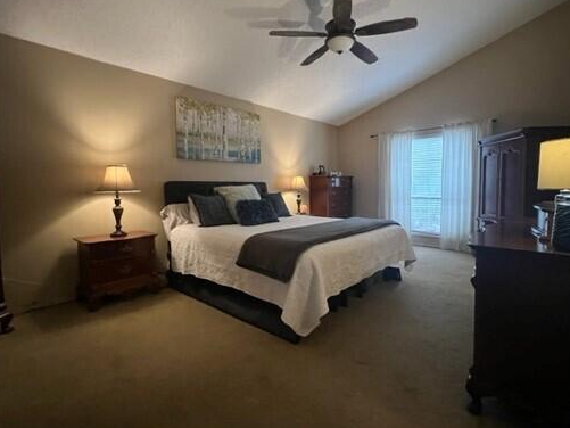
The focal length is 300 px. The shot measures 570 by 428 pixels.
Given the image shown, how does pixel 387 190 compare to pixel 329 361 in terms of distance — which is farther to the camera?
pixel 387 190

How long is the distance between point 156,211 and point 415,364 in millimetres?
3086

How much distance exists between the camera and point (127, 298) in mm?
3071

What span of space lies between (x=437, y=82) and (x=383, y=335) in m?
4.40

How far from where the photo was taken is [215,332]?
2.35 m

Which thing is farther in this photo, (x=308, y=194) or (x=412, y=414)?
(x=308, y=194)

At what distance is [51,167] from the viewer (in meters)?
2.87

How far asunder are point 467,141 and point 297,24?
3.18 meters

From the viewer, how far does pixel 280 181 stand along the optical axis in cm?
510

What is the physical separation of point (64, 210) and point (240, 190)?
1811 mm

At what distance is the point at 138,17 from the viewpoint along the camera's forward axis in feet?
8.63

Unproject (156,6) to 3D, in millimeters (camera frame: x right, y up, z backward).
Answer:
(-1099, 1792, -2543)

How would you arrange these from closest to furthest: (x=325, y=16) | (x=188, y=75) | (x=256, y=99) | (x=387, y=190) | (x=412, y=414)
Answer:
(x=412, y=414) < (x=325, y=16) < (x=188, y=75) < (x=256, y=99) < (x=387, y=190)

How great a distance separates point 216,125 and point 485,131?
3915mm

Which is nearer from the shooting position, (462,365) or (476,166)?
(462,365)

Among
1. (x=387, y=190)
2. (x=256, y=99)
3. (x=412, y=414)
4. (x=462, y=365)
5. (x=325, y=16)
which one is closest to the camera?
(x=412, y=414)

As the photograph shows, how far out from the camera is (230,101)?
4.22 metres

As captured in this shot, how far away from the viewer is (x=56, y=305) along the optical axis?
2.92m

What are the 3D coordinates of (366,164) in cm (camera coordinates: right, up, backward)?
(165, 100, -585)

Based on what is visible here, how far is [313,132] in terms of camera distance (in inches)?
224

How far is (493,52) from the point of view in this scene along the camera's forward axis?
420cm

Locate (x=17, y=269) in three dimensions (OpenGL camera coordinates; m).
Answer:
(-2.37, -0.48, -2.75)

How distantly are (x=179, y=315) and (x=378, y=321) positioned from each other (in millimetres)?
1712
